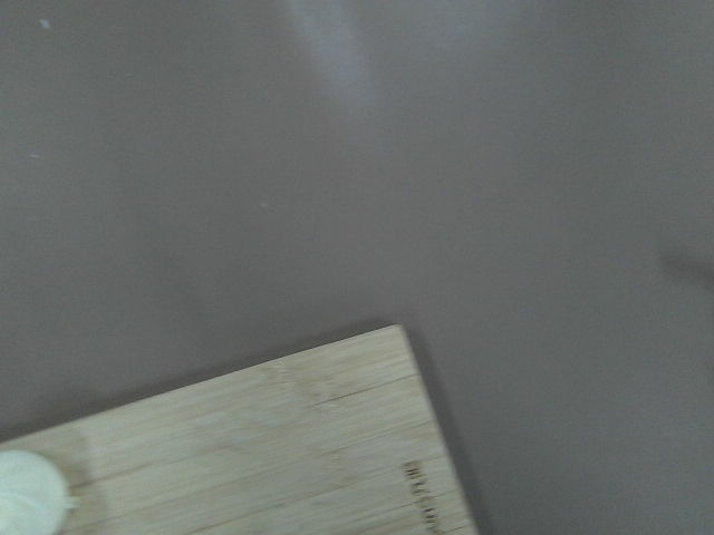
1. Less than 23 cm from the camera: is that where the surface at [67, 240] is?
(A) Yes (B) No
(B) No
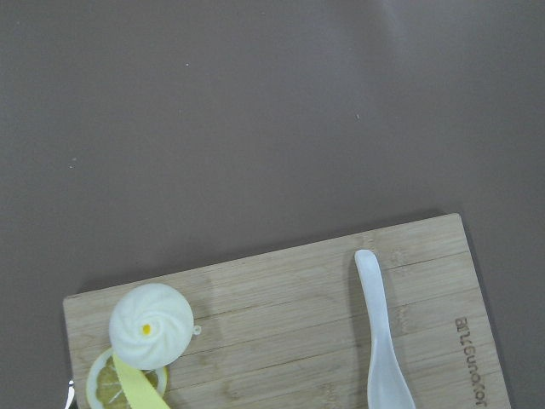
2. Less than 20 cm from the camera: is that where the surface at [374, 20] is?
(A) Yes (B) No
(B) No
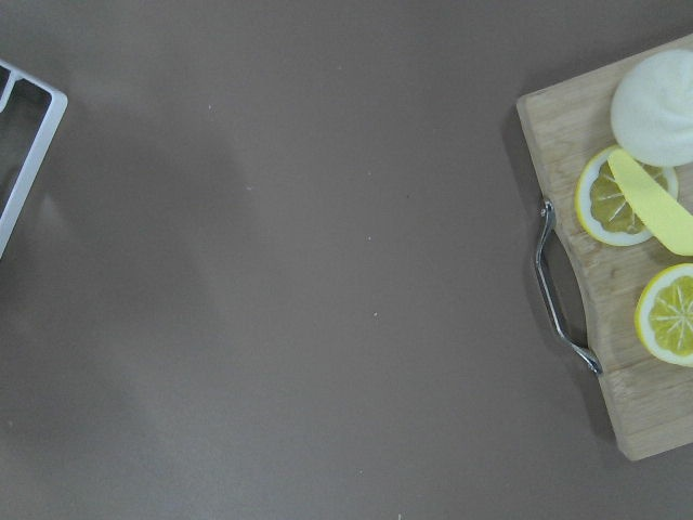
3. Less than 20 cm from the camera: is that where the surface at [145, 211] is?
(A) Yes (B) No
(B) No
